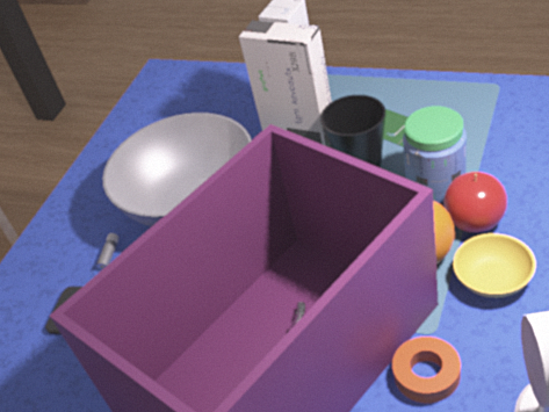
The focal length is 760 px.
farther from camera (the surface at (x=186, y=66) vs the surface at (x=371, y=283)) ... The surface at (x=186, y=66).
depth at the box at (x=288, y=77) ... 933 mm.
the battery at (x=107, y=251) distance from the box at (x=288, y=77) ... 309 mm.
sensor-to-bowl at (x=170, y=163) distance ... 1037 mm.
depth at the surface at (x=171, y=172) ... 1035 mm.
viewer distance to the battery at (x=107, y=251) ... 945 mm.
estimated depth of the surface at (x=483, y=266) ... 831 mm.
